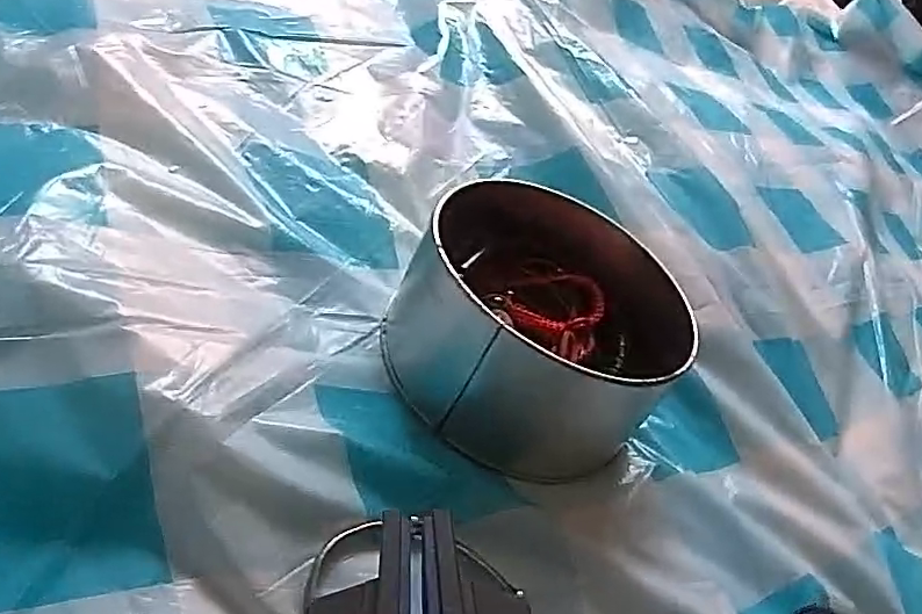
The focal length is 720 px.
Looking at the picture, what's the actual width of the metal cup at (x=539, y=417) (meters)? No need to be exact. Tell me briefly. The breadth of the metal cup at (x=539, y=417) is about 0.09m.
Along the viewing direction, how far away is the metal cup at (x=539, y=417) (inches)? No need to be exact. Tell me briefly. Along the camera's viewing axis, the metal cup at (x=539, y=417) is 8in out.
